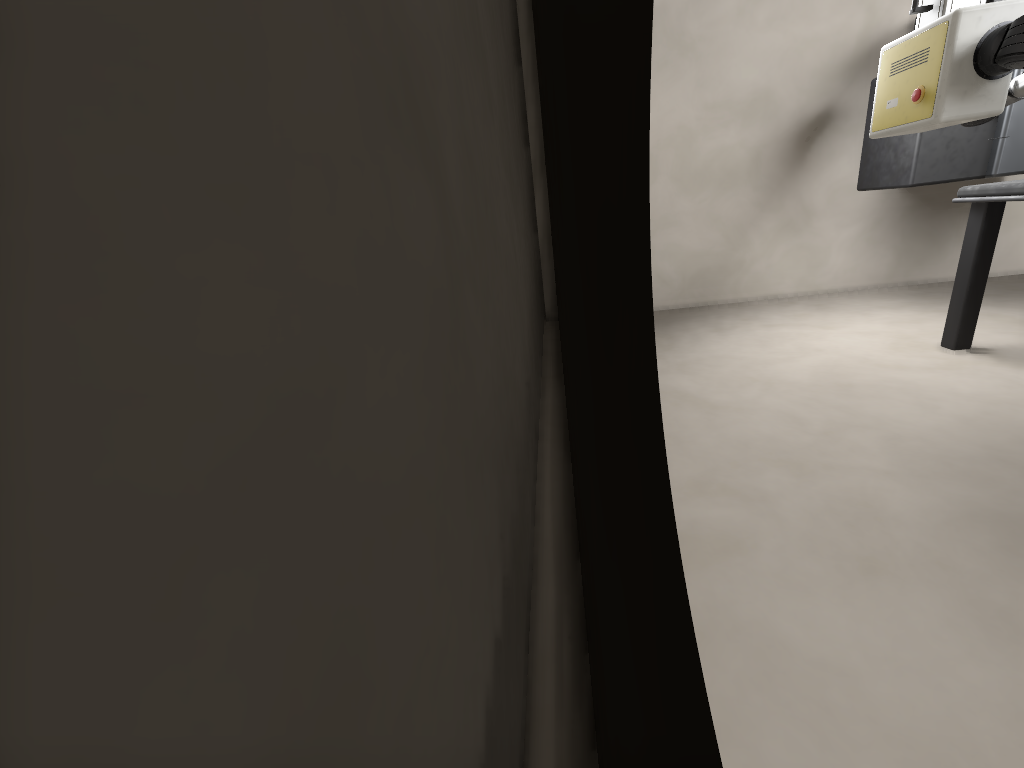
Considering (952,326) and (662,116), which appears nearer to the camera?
(952,326)

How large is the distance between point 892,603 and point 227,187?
4.150 ft

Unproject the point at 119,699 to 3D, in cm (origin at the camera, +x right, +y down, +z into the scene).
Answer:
(-9.8, 7.9, 11.1)

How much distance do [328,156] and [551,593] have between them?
3.351ft

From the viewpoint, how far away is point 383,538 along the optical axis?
271 mm

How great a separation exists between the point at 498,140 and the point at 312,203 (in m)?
1.109

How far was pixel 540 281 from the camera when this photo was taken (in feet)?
11.967

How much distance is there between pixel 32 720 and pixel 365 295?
221 mm

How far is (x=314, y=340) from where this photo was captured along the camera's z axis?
214mm

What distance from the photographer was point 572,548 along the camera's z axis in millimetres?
1170

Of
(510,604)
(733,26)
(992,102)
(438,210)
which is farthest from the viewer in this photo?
(733,26)

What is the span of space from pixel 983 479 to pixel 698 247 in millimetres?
2520

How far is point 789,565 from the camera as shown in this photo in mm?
1033

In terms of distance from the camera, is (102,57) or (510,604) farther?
(510,604)

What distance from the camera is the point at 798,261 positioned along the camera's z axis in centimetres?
336.8

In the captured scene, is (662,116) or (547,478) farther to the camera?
(662,116)

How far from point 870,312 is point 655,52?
86.51 inches

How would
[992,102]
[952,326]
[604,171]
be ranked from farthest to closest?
[952,326] > [992,102] > [604,171]

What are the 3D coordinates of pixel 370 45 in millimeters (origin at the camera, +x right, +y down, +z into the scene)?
(-101, -241, 319)

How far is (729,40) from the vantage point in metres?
2.927

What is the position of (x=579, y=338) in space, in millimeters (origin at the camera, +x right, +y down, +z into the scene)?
(14, -9, 92)

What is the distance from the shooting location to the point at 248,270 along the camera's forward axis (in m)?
0.172

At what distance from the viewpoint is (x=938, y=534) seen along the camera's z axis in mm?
1066
